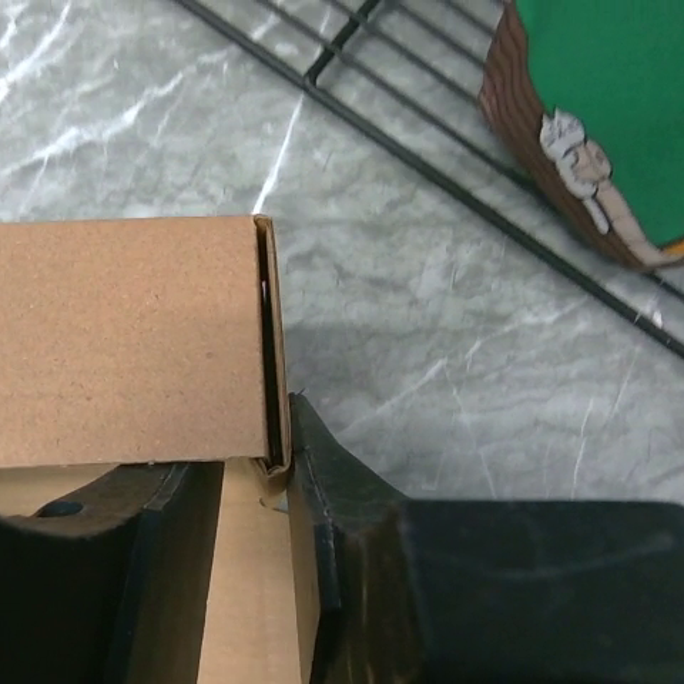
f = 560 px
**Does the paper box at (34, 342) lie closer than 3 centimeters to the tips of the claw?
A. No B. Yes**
A

